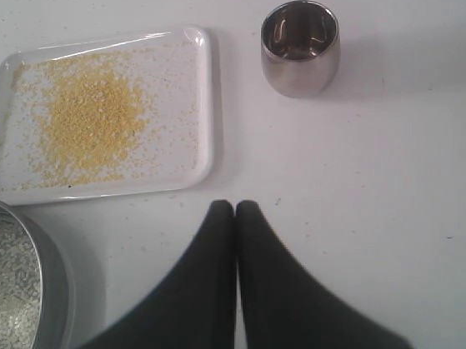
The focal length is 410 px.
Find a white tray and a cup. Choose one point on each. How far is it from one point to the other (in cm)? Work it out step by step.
White tray: at (202, 98), depth ~ 44.8 cm
Cup: at (299, 46), depth ~ 42.7 cm
Gap in the image plane ~ 11.4 cm
Depth gap = 44.8 - 42.7 = 2.1 cm
Distance = sqrt(gap in the image plane**2 + depth gap**2) = sqrt(11.4**2 + 2.1**2) = 11.6 cm
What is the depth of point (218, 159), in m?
0.42
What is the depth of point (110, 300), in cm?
37.4
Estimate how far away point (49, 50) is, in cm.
51.7
